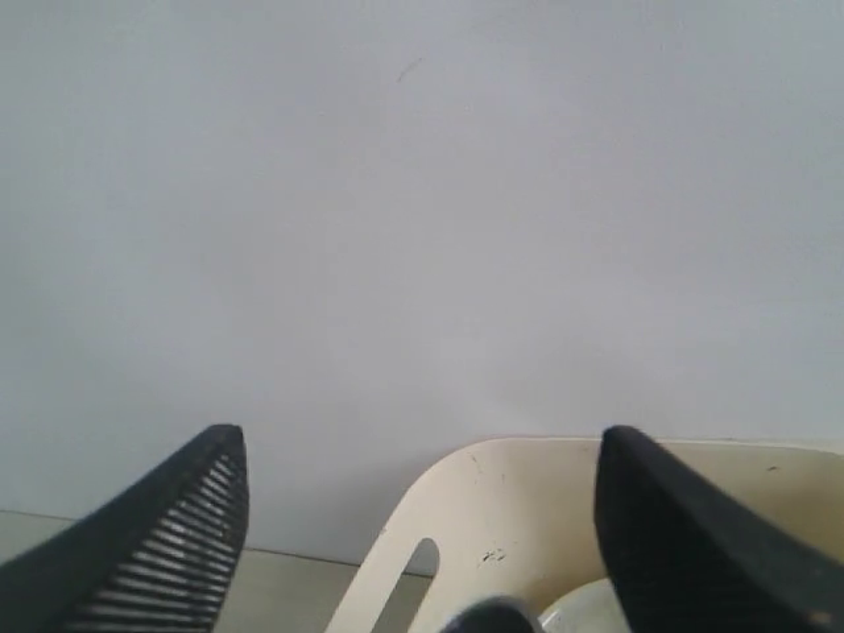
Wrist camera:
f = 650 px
Query: What is the lateral distance, with direction, from the gripper tips to the pale white bowl at (590, 609)?
[1] right by 9.7 cm [2] left by 9.7 cm
Result: 1
Query: up or down in the cam view to aim at the pale white bowl at (590, 609)
[1] down [2] up
Result: 1
